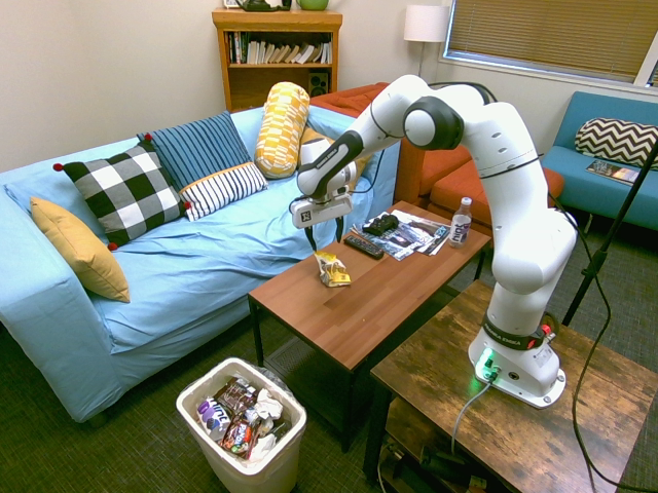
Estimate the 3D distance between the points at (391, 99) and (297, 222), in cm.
49.7
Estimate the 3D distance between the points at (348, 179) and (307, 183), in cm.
12.5
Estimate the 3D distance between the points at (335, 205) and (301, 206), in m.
0.114
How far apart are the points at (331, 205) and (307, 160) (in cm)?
17.3
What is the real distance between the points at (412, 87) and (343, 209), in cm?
51.4
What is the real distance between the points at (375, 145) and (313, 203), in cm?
34.6
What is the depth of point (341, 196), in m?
1.257
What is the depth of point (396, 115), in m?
0.871
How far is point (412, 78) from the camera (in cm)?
84.1
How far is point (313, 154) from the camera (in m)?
1.149
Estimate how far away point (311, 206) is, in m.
1.236
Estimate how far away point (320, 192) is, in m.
1.067
